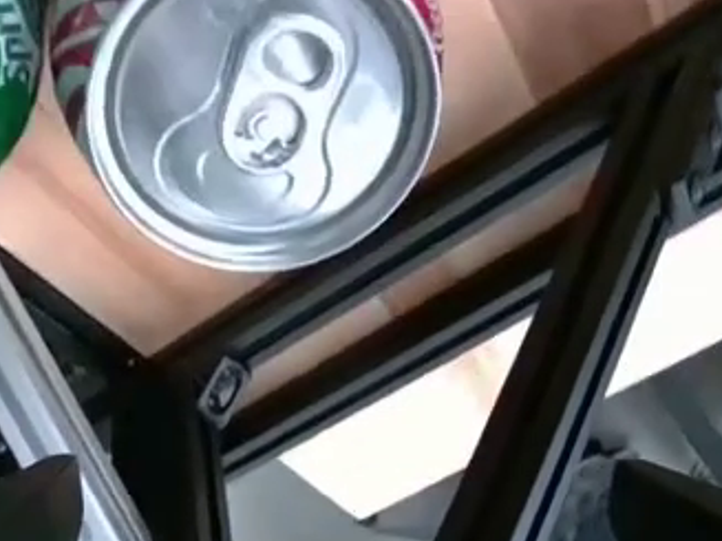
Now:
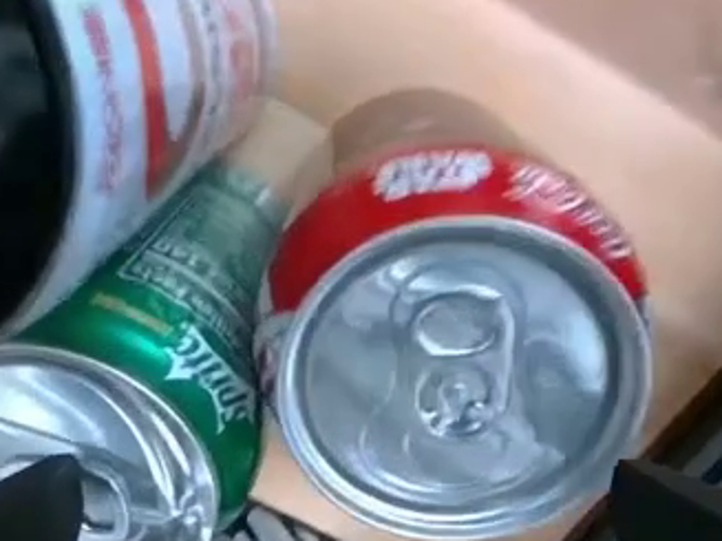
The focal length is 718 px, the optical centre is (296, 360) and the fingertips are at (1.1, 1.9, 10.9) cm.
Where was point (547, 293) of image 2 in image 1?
[378, 52]
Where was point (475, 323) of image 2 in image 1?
[309, 58]
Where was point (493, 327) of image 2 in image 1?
[323, 67]
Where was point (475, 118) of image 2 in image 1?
out of view
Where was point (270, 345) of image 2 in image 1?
[92, 7]
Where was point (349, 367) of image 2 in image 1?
[177, 62]
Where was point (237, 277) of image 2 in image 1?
out of view
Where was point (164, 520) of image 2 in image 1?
out of view
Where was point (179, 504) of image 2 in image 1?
out of view
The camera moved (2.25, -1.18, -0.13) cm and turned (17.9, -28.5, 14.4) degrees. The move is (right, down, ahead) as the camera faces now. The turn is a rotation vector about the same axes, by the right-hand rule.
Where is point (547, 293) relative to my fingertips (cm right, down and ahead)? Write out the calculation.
Same point in image 1: (378, 52)
Lens distortion: small
With the camera's turn undone = (378, 52) rotated by (-17.9, 28.5, -14.4) degrees = (703, 207)
Shift in x = 703 - 547 = 156 px
Pixels from centre = 703 - 296 = 407 px
Depth = (focal length * move right - pixels from centre * move ahead) / shift = (718 * 2.25 - 407 * (-0.13)) / 156 = (1615.5 - (-52.91)) / 156 = 1668.41 / 156 = 10.7 cm
Right of the camera = (x - centre x) * depth / focal length = (547 - 296) * 10.7 / 718 = 3.7 cm
Down from the camera = (y - centre y) * depth / focal length = (293 - 360) * 10.7 / 718 = -1.0 cm
From the fingertips = (right, down, depth) - fingertips = (3.7, -1.0, 10.7) - (1.1, 1.9, 10.9) = (2.6, -2.9, -0.2) cm
Between the fingers? no
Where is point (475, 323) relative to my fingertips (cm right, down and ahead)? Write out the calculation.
Same point in image 1: (309, 58)
Lens distortion: small
With the camera's turn undone = (309, 58) rotated by (-17.9, 28.5, -14.4) degrees = (628, 240)
Shift in x = 628 - 475 = 153 px
Pixels from centre = 628 - 296 = 332 px
Depth = (focal length * move right - pixels from centre * move ahead) / shift = (718 * 2.25 - 332 * (-0.13)) / 153 = (1615.5 - (-43.16)) / 153 = 1658.66 / 153 = 10.8 cm
Right of the camera = (x - centre x) * depth / focal length = (475 - 296) * 10.8 / 718 = 2.7 cm
Down from the camera = (y - centre y) * depth / focal length = (323 - 360) * 10.8 / 718 = -0.6 cm
From the fingertips = (right, down, depth) - fingertips = (2.7, -0.6, 10.8) - (1.1, 1.9, 10.9) = (1.6, -2.5, -0.1) cm
Between the fingers? no
